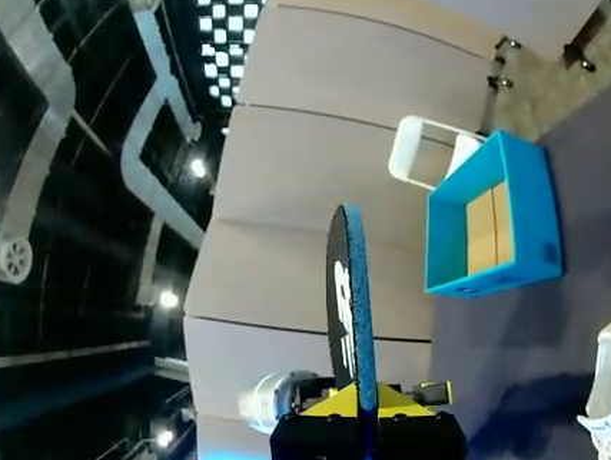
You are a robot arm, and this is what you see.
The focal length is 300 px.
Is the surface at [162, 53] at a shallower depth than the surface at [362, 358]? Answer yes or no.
no
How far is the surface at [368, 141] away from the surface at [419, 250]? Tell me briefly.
The distance is about 2.8 ft.
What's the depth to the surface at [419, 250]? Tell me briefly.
About 6.6 ft.
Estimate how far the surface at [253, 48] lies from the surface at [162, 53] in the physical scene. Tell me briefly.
It comes to 11.4 ft.
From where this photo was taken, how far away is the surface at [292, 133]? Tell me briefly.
Its depth is about 6.5 ft.
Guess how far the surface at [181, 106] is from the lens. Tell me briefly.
About 17.2 ft.
